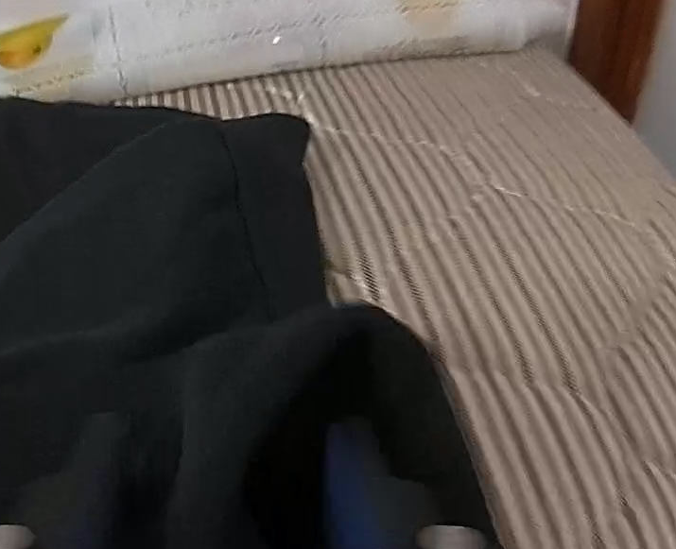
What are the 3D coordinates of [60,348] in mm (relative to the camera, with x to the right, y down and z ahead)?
(-93, 26, 181)

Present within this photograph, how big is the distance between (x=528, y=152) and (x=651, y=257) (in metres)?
0.092

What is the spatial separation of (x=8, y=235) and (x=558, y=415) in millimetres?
232

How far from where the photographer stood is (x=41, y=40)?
12.61 inches

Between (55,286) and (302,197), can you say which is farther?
(302,197)

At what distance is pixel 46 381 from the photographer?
17.3cm

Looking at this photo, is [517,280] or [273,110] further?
[273,110]

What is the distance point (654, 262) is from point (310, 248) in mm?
173

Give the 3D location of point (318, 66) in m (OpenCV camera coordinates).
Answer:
(-0.010, -0.134, 0.363)

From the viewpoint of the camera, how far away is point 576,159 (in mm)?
313

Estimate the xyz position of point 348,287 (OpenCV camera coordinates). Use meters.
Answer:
(0.004, 0.005, 0.244)

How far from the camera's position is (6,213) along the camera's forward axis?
0.821ft

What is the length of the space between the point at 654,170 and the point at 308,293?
233mm

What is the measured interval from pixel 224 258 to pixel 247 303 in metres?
0.020

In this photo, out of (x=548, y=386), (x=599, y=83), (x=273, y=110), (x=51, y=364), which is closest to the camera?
(x=51, y=364)

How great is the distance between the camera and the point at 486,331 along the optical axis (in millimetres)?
230

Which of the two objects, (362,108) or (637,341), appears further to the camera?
(362,108)

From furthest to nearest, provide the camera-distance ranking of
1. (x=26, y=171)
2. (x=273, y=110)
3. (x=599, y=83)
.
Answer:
(x=599, y=83), (x=273, y=110), (x=26, y=171)

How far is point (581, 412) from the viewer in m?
0.205

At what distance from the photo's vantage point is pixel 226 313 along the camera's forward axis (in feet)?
0.673

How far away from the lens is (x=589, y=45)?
466mm

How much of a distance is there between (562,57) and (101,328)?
390 mm

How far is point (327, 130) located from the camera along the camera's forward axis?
1.055 feet
